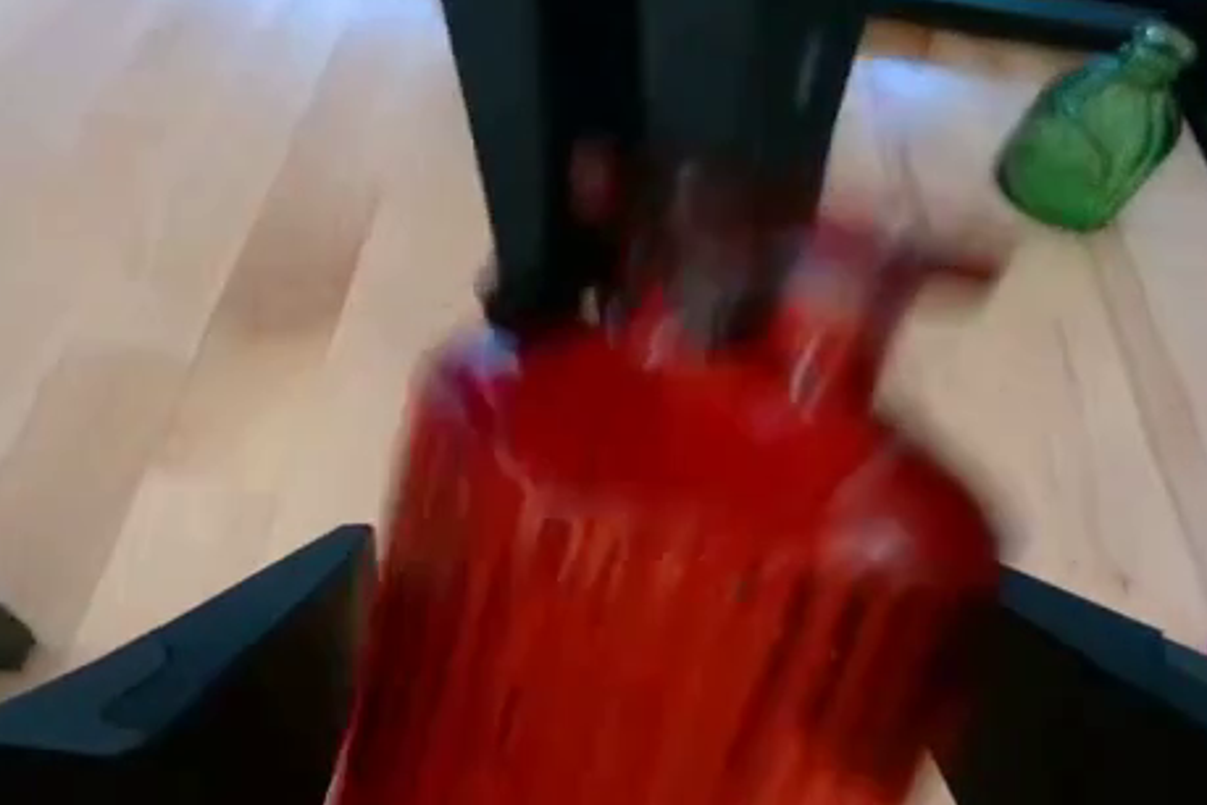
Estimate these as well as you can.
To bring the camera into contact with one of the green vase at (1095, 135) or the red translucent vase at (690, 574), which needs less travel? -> The red translucent vase.
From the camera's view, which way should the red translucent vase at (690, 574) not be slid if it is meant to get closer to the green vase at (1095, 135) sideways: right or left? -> Left.
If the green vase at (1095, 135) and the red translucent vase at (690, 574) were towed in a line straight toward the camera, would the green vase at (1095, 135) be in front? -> No.
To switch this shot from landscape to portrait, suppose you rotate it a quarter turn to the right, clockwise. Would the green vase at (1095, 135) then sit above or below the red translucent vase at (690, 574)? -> Below.
